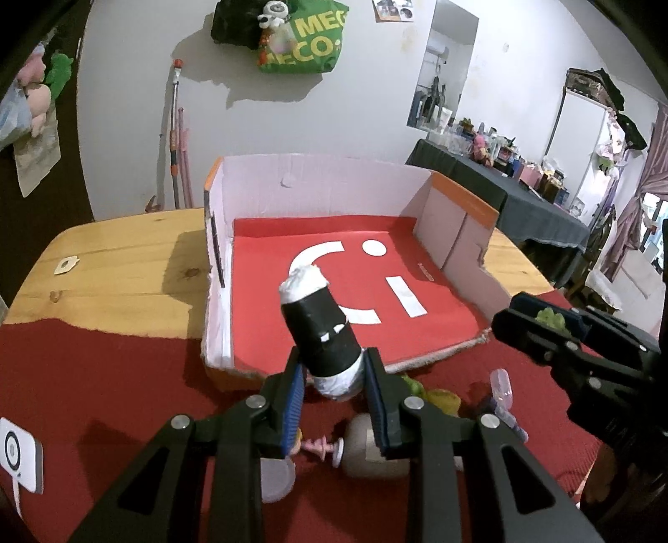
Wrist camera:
Relative to the camera, point x=383, y=142 sits at a depth of 1134 millimeters.
As far as I can tell, the grey block near x=368, y=457 is 132 millimeters from the camera.
The camera's distance to point x=277, y=150 is greater than its distance to point x=206, y=185 by 892 millimeters.
The open cardboard box near x=326, y=183 has a depth from the camera of 290 millimeters.
The real-world distance between the grey block near x=368, y=457 and point x=390, y=229 is approximately 297 millimeters.
